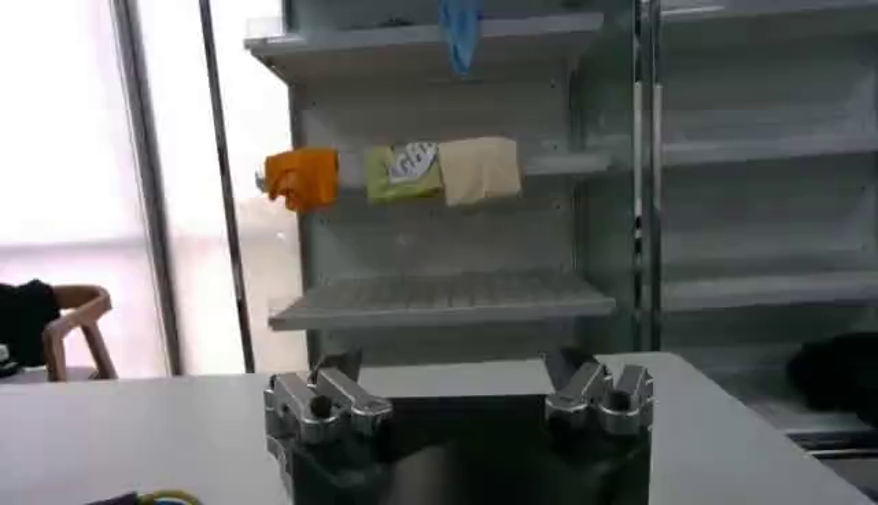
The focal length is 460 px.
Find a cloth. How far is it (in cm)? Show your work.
Pixel: (476, 159)
Edges: (442, 175), (517, 166)
Span in pixels = √((517 - 442)² + (175 - 166)²) = 76 px
True span ≈ 18.4 cm
Depth = focal length × true span / span in pixels = 460 × 18.4 / 76 = 111.4 cm
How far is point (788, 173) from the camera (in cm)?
141.8
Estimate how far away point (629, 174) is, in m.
1.042
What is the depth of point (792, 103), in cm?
141.0
